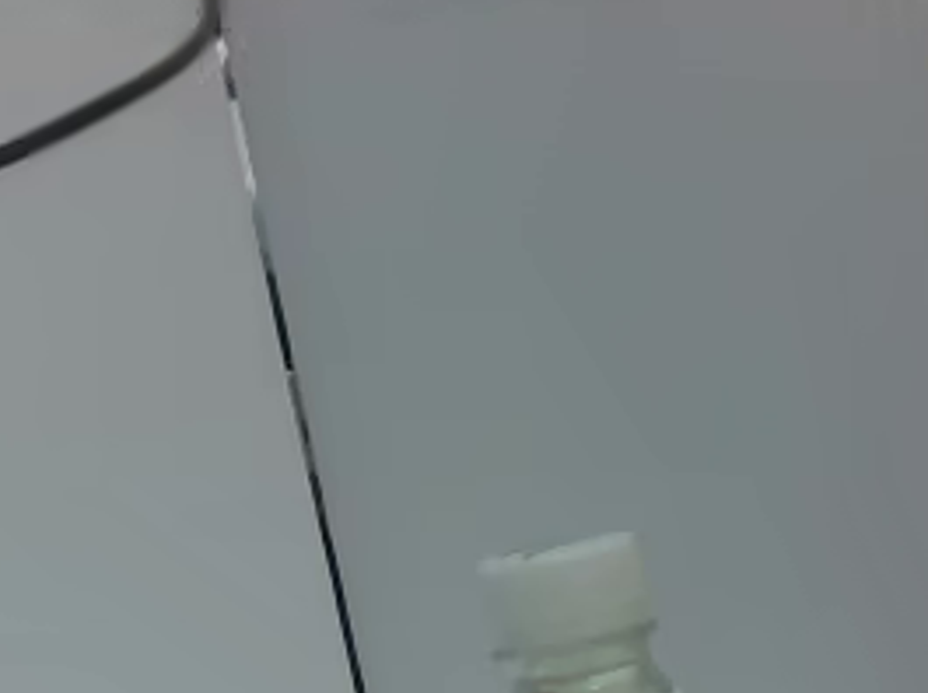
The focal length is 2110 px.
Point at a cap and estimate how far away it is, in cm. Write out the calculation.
Position in the image: (576, 593)
Edge pixels: (495, 611), (646, 581)
Apparent size = √((646 - 495)² + (611 - 581)²) = 154 px
Actual size ≈ 3.0 cm
Depth = focal length × actual size / apparent size = 2110 × 3.0 / 154 = 41.1 cm
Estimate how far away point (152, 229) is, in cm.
93.5
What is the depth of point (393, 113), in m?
0.854
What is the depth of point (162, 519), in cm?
94.3
